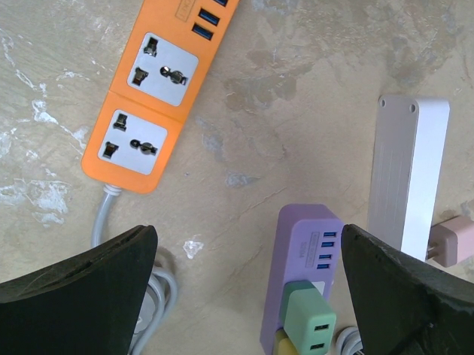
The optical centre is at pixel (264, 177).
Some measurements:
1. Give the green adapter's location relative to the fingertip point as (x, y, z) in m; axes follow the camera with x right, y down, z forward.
(0.040, 0.076, 0.091)
